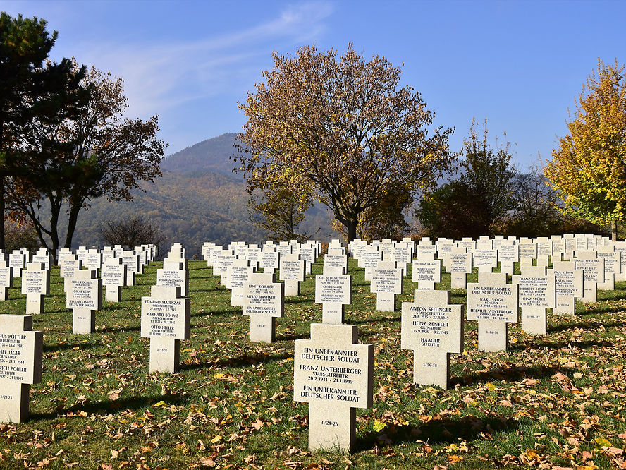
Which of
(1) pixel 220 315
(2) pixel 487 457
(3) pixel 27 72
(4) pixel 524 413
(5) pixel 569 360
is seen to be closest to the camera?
(2) pixel 487 457

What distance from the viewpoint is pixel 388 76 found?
114 ft

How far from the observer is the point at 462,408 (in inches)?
242

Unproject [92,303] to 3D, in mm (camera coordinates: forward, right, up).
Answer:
(10748, -4423, -1365)

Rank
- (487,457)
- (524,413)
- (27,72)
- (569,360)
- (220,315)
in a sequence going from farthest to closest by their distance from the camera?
1. (27,72)
2. (220,315)
3. (569,360)
4. (524,413)
5. (487,457)

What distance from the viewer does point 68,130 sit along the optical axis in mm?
38522

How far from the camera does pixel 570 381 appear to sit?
22.7 feet

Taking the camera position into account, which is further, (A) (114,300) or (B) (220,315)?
(A) (114,300)

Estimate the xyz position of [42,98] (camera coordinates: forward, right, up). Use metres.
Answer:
(30.94, -15.66, 7.90)

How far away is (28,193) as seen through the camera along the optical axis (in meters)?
34.9

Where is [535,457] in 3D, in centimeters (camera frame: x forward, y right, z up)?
(481, 196, -196)

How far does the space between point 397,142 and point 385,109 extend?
2.18m

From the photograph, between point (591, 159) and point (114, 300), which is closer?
point (114, 300)

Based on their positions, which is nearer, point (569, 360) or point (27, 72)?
point (569, 360)

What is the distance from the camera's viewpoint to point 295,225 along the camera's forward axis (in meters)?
52.7

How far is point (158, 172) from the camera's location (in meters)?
40.1

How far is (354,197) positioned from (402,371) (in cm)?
2943

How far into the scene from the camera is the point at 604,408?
5955 mm

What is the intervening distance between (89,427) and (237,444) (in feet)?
5.77

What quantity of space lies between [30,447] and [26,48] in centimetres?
3049

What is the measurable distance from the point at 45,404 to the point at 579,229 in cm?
4376

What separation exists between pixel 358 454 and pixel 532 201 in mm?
53282

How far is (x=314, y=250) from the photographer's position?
86.9ft
